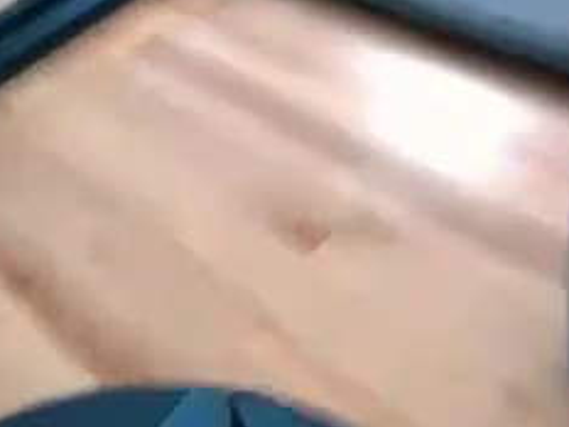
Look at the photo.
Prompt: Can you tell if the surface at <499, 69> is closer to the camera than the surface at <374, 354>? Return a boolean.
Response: false

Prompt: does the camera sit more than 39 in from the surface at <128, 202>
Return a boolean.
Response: false

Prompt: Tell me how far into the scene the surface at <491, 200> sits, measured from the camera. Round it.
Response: 19 in

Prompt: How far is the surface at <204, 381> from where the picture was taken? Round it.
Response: 16 in

